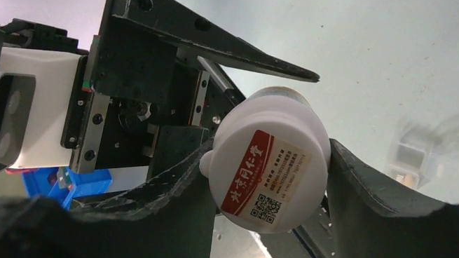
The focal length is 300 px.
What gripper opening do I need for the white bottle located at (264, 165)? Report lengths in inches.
About 1.8 in.

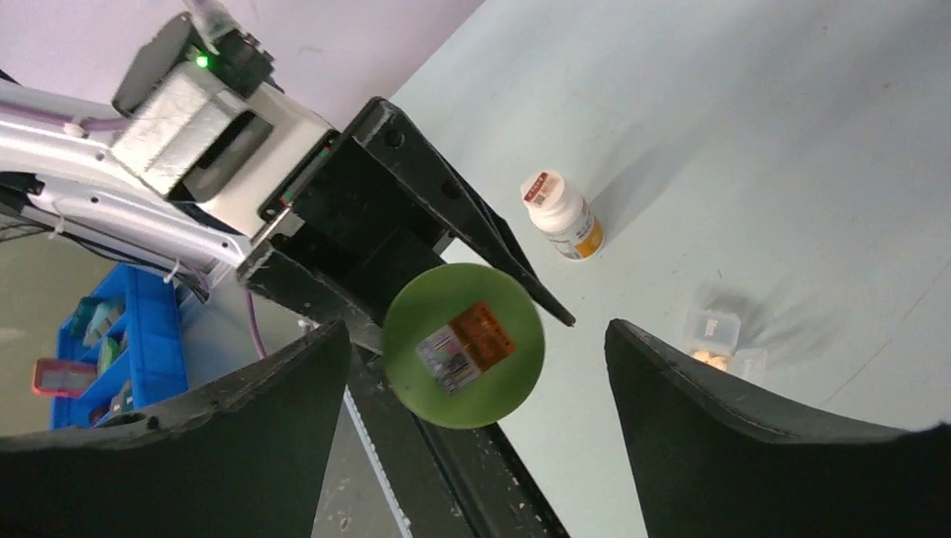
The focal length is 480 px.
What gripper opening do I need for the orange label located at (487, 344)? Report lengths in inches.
About 0.5 in.

